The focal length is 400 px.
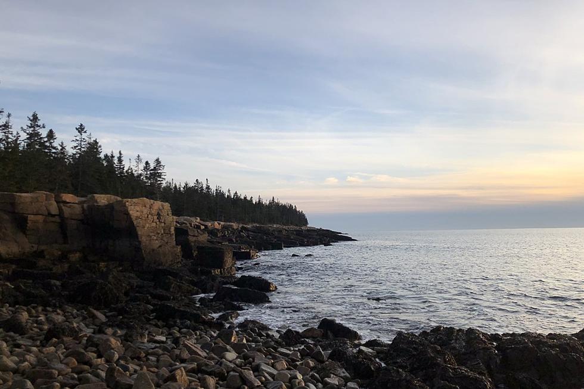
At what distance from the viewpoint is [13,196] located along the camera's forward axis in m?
22.3

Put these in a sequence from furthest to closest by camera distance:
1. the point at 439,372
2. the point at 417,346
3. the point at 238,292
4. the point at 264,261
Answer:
the point at 264,261
the point at 238,292
the point at 417,346
the point at 439,372

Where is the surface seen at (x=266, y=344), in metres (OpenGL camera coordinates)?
(-0.73, -4.24, -11.28)

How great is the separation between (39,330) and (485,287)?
25.4 meters

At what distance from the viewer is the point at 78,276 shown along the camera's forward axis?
766 inches

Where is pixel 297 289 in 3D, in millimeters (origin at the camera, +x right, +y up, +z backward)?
(310, -5837, -24359)

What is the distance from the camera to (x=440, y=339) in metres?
11.4

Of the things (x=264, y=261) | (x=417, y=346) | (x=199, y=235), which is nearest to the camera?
(x=417, y=346)

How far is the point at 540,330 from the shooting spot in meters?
15.6

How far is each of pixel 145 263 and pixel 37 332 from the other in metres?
15.5

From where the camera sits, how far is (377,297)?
2166cm

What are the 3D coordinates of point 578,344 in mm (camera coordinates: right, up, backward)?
(7348, -3854, -10211)

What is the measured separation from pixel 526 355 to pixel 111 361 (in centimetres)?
937

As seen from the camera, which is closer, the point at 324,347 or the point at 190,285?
the point at 324,347

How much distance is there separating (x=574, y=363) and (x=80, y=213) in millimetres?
25535

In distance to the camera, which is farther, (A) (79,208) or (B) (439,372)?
(A) (79,208)

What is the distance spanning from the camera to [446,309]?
1905 centimetres

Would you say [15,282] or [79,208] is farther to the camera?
[79,208]

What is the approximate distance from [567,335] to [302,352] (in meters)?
7.98

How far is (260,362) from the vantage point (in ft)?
28.8

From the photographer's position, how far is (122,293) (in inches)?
652

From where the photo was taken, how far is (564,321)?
17234 millimetres

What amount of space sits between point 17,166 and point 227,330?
39.1 m
